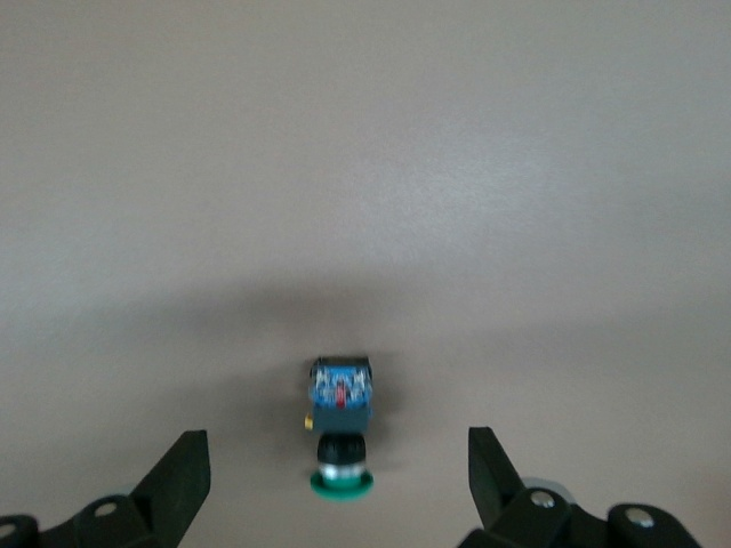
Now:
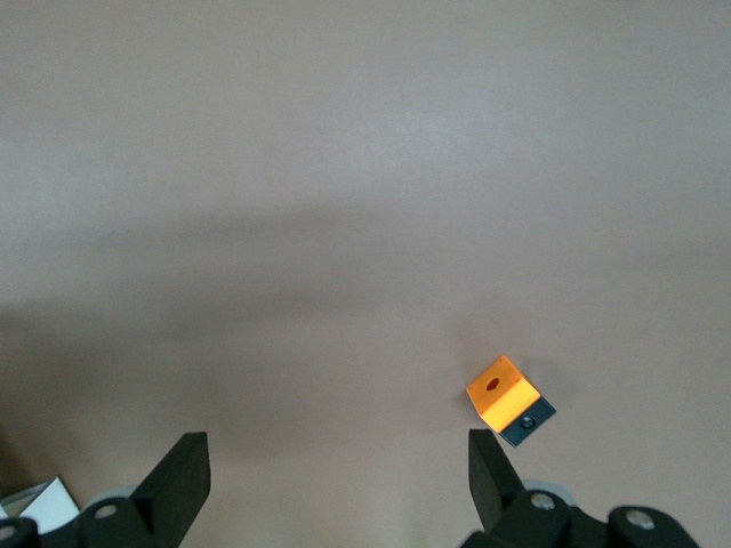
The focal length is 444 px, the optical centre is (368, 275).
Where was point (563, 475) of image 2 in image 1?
out of view
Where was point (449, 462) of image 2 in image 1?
out of view
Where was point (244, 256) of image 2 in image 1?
[249, 386]
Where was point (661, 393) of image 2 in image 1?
out of view
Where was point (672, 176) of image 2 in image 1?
out of view
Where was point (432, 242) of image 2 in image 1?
[623, 324]
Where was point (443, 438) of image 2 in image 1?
out of view
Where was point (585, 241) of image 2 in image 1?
out of view
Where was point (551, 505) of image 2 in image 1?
on the gripper
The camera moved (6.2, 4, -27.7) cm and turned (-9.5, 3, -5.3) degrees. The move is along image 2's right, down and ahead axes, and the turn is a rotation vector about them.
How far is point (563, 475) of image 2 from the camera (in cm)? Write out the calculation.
Same point in image 1: out of view, so can't triangulate
Estimated depth ≈ 64.8 cm
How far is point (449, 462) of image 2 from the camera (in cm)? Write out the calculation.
Same point in image 1: out of view, so can't triangulate
Estimated depth ≈ 63.9 cm
